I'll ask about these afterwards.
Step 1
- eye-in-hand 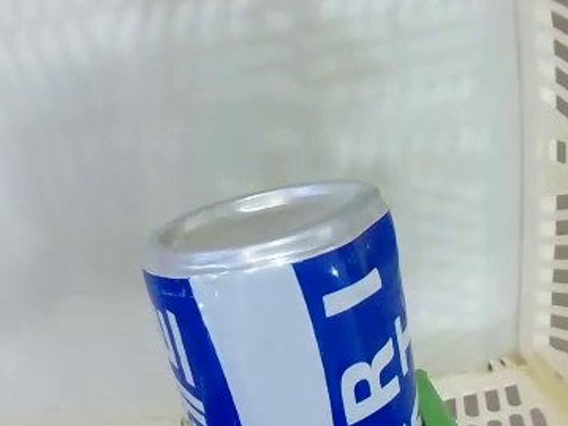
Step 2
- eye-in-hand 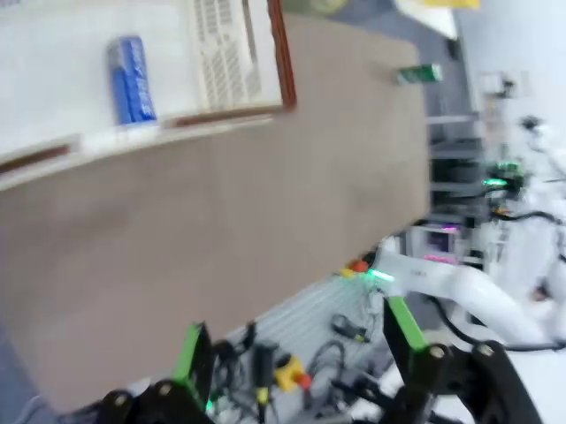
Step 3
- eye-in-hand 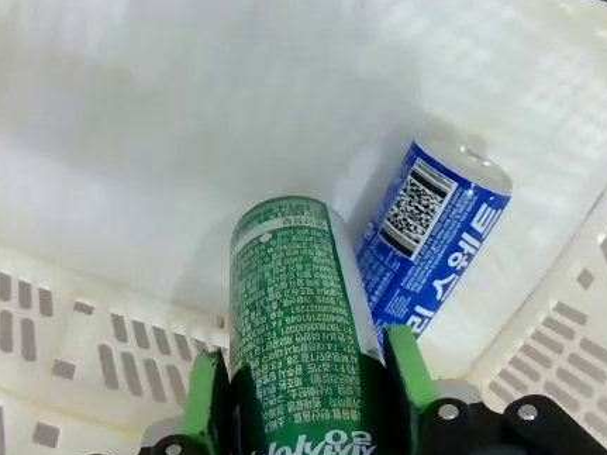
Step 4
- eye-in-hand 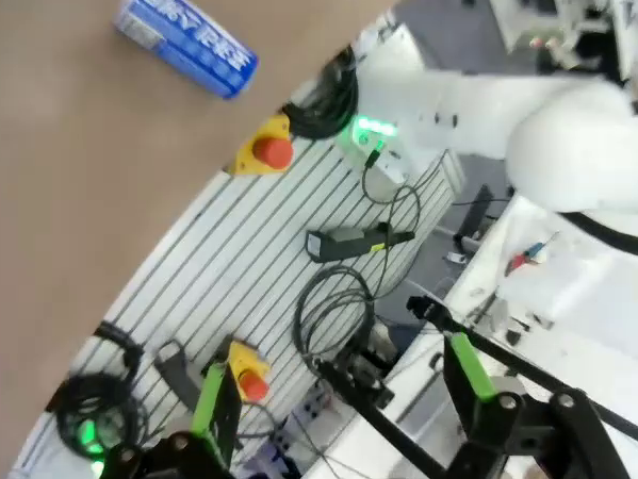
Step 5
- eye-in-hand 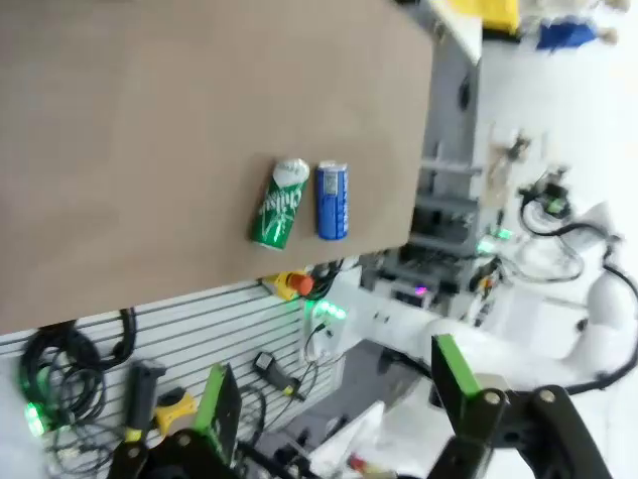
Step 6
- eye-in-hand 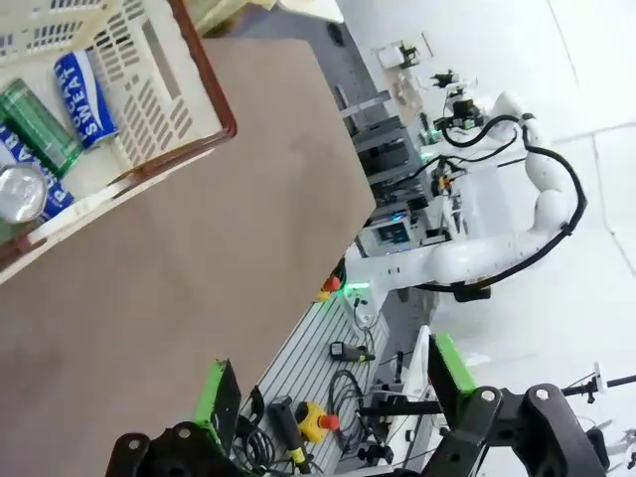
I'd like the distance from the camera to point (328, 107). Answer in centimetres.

Approx. 104.4 cm

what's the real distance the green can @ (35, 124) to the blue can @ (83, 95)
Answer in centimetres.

Approx. 7.8 cm

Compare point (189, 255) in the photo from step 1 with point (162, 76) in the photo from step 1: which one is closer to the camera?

Point (189, 255) in the photo from step 1

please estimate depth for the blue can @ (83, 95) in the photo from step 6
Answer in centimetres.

Approx. 34.7 cm

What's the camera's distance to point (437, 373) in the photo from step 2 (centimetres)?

Approx. 8.6 cm

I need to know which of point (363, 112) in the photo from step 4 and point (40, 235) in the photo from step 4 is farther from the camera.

Point (363, 112) in the photo from step 4

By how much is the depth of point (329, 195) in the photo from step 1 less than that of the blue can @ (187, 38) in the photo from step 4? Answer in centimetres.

15.8 cm

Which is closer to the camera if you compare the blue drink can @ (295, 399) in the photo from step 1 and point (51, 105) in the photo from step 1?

The blue drink can @ (295, 399) in the photo from step 1

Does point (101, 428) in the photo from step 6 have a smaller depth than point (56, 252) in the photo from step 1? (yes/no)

No

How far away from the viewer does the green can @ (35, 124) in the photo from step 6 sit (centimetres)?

Approx. 29.2 cm

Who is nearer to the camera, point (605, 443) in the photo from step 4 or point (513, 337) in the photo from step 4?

Point (605, 443) in the photo from step 4

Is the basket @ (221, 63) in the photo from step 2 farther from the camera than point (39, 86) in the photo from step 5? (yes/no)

Yes

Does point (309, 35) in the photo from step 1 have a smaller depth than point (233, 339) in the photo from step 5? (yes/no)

Yes

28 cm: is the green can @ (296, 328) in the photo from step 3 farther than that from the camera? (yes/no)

No

